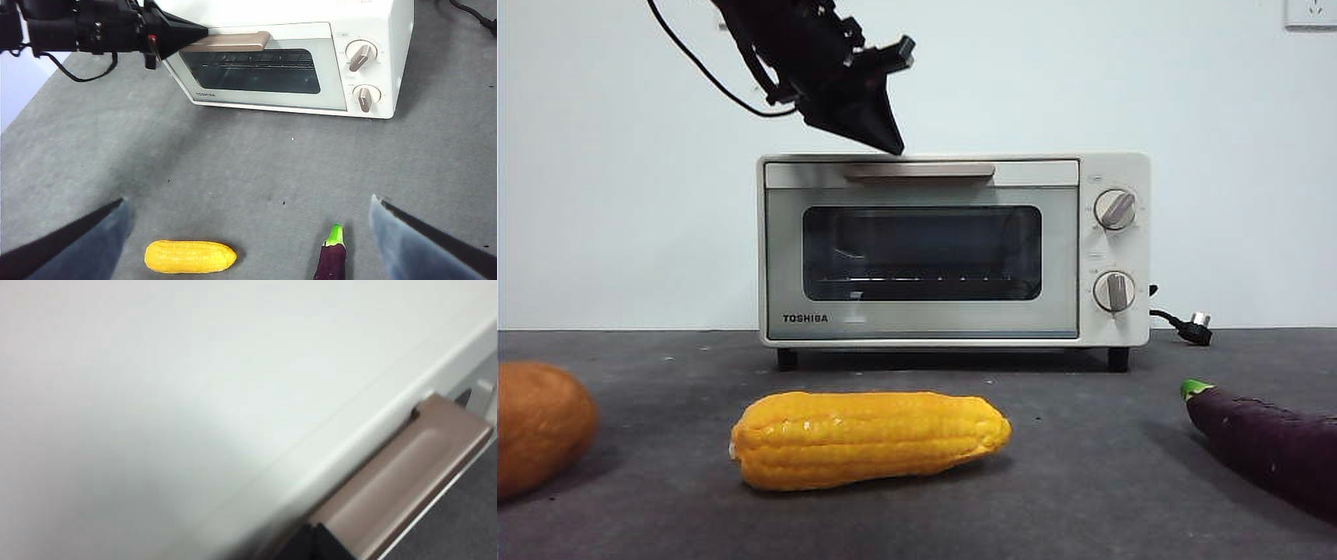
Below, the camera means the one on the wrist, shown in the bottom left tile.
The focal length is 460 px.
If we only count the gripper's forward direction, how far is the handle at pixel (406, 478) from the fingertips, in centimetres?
4.1 centimetres
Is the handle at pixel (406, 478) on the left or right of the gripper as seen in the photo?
right
